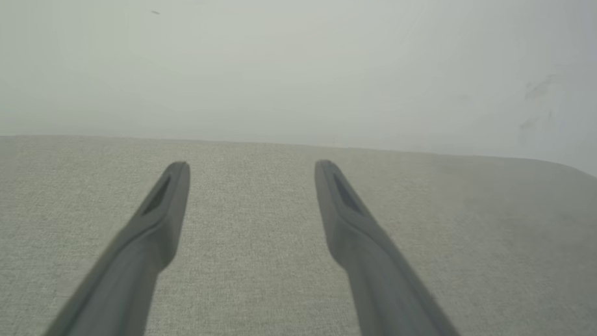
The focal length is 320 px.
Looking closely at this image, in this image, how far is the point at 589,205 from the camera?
47.4 centimetres

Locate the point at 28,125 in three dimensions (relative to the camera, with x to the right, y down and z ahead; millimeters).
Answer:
(-509, -79, 538)

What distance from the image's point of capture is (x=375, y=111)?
68.8 cm

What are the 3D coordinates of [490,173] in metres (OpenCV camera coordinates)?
(0.288, 0.008, 0.509)

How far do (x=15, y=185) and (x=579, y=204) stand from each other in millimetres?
703

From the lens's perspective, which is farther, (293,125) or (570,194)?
(293,125)

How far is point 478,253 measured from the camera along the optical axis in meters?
0.332

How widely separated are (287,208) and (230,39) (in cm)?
36.0

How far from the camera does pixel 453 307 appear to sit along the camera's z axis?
271mm

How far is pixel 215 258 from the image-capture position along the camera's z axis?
0.265 metres

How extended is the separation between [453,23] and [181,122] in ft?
1.850

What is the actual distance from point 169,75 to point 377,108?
426mm

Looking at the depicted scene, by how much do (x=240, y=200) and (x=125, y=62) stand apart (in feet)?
1.243

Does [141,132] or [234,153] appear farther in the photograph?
[141,132]

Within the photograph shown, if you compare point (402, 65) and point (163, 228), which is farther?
point (402, 65)

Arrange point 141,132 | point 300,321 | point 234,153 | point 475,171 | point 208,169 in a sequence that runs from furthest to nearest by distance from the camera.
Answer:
point 141,132
point 475,171
point 234,153
point 208,169
point 300,321

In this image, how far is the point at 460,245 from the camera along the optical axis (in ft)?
1.104

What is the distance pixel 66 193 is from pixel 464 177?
0.507 metres

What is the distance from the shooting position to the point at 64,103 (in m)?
0.535

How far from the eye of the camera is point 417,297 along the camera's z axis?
63 millimetres

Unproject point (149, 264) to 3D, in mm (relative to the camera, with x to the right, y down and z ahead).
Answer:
(-35, 23, 73)

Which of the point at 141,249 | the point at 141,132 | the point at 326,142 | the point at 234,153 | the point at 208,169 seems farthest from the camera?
the point at 326,142

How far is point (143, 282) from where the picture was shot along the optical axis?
2.74 inches
